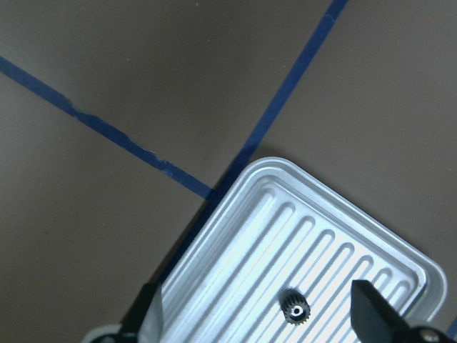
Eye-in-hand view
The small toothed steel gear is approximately 2.0cm in width.
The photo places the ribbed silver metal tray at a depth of 26.2cm.
